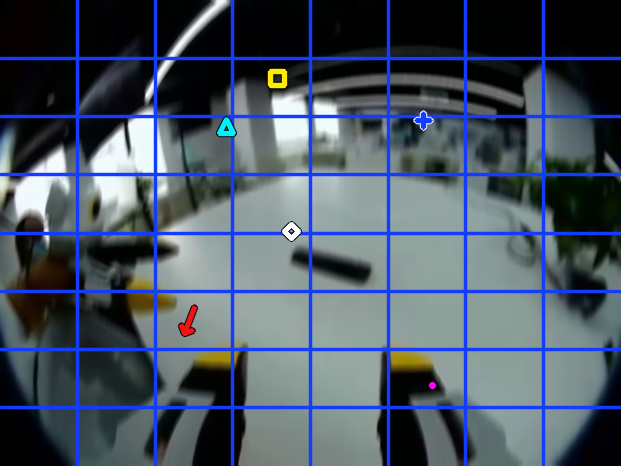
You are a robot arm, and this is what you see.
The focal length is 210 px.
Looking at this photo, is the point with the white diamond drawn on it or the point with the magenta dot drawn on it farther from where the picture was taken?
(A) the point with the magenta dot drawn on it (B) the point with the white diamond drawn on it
(B) the point with the white diamond drawn on it
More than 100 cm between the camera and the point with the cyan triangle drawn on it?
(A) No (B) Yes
(B) Yes
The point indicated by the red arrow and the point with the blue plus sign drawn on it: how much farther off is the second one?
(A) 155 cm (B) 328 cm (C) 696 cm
(B) 328 cm
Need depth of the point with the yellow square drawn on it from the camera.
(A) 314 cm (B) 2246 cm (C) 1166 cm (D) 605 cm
(A) 314 cm
